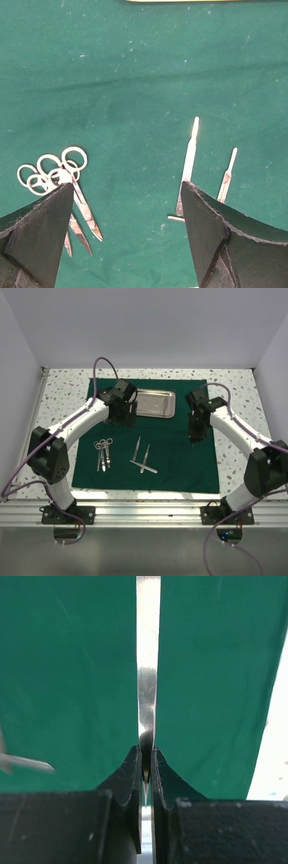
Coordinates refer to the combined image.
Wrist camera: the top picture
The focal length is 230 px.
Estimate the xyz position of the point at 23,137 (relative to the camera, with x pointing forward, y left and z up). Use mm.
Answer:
(246, 128, 7)

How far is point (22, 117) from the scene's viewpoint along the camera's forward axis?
0.24 m

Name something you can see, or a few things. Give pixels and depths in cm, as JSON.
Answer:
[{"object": "slim instrument", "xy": [189, 159], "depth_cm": 26.3}, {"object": "scissors", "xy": [55, 174], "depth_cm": 26.2}]

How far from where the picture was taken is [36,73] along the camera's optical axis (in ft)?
0.73

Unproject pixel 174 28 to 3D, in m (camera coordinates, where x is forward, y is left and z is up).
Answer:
(0.216, -0.028, 0.106)

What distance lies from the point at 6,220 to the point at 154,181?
0.20 meters

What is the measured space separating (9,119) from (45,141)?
0.04 metres

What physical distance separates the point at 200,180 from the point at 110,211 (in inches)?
4.47

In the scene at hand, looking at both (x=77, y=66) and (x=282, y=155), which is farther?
(x=282, y=155)

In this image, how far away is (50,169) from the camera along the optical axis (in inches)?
10.24

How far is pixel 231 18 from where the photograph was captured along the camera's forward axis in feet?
0.70

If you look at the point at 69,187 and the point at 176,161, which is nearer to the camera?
the point at 69,187

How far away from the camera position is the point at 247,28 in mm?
218

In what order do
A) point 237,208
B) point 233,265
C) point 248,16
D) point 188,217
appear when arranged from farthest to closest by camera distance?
point 237,208 > point 248,16 > point 188,217 > point 233,265

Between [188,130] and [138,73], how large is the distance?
0.08 metres

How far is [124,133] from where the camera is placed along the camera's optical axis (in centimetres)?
24.9

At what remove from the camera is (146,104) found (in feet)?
0.79

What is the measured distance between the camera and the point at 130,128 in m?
0.25
